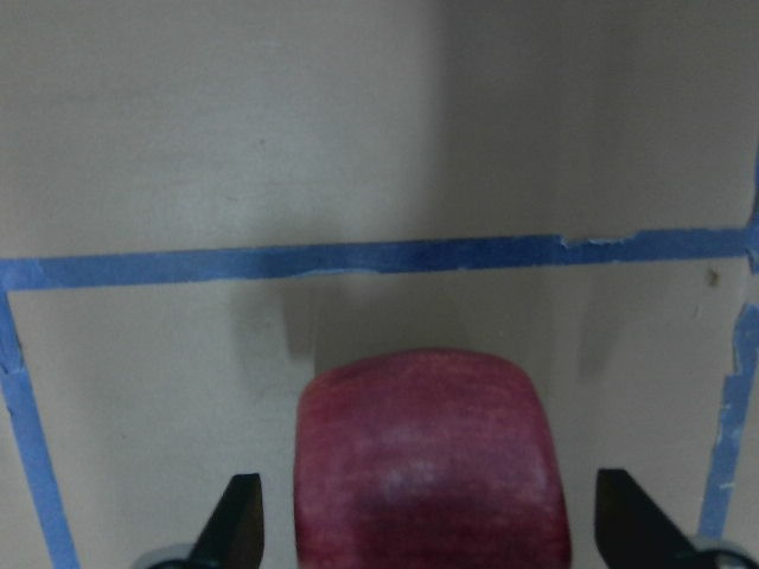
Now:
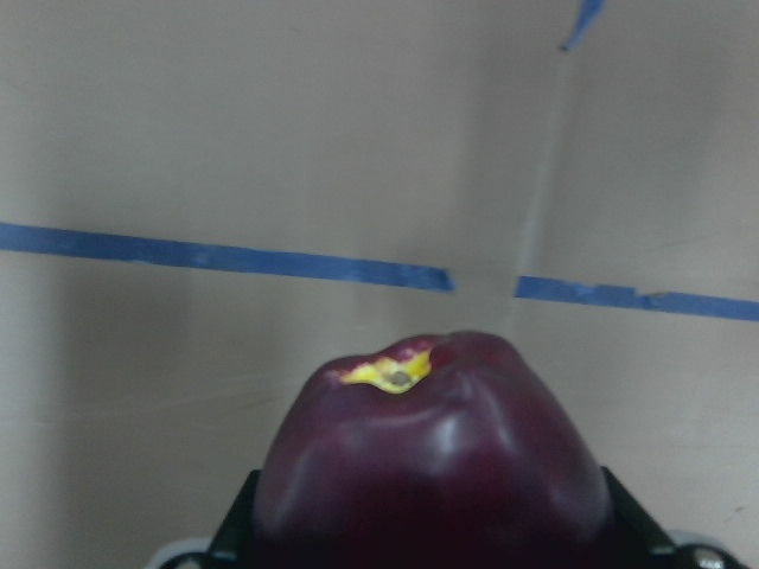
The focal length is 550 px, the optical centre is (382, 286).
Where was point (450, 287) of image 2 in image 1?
out of view
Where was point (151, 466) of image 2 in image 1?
out of view
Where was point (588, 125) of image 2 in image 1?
out of view
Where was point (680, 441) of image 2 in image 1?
out of view
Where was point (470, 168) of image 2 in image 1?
out of view
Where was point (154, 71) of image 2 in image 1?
out of view
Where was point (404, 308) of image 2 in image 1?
out of view
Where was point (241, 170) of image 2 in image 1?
out of view
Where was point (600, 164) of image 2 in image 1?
out of view
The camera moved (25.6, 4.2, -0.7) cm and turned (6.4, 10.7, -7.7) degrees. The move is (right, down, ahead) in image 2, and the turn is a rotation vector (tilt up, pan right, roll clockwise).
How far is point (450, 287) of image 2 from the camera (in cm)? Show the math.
In image 1: out of view, so can't triangulate
Depth by eye ≈ 23.5 cm
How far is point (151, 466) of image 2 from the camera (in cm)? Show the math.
In image 1: out of view, so can't triangulate
Depth by eye ≈ 23.1 cm
